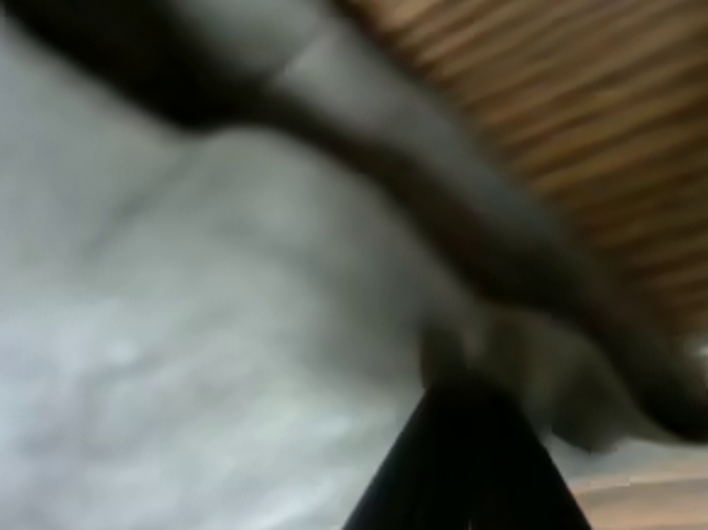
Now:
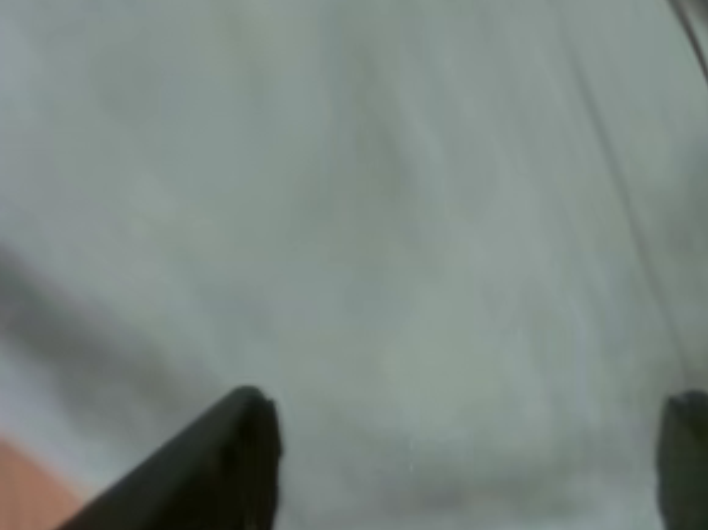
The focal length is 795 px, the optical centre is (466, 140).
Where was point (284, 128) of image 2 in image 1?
out of view
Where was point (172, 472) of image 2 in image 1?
on the gripper
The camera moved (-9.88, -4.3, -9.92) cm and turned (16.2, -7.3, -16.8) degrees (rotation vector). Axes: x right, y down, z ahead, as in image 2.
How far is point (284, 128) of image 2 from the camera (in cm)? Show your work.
In image 1: out of view, so can't triangulate
Depth: about 26.4 cm
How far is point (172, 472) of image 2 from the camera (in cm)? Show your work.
In image 1: it moves with the camera, so can't triangulate
Depth: about 7.0 cm
